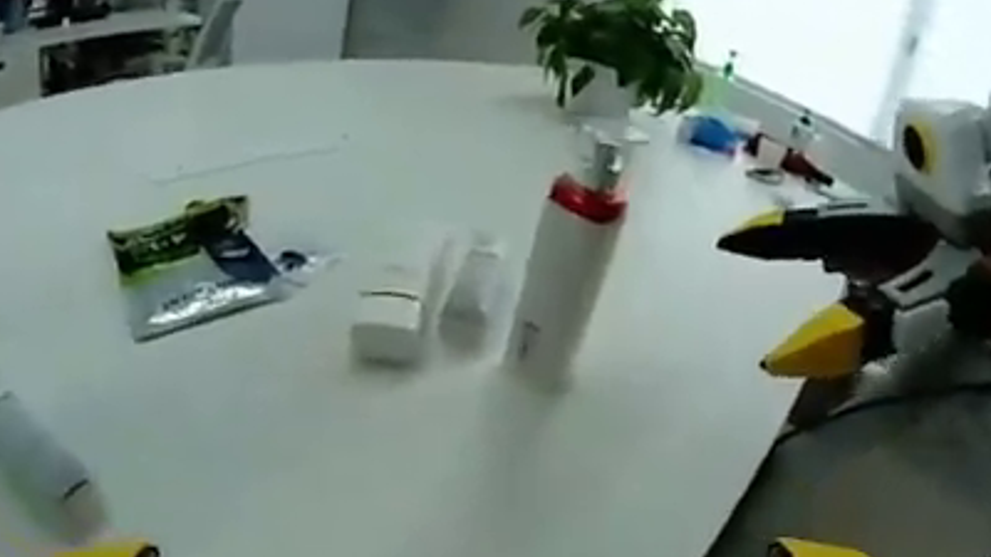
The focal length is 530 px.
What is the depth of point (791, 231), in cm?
27.1
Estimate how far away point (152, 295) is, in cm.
33.1
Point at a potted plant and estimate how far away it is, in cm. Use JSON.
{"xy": [625, 35], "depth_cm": 87.2}
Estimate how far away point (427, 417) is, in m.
0.30
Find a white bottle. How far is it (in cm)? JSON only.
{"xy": [585, 209], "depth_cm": 26.6}
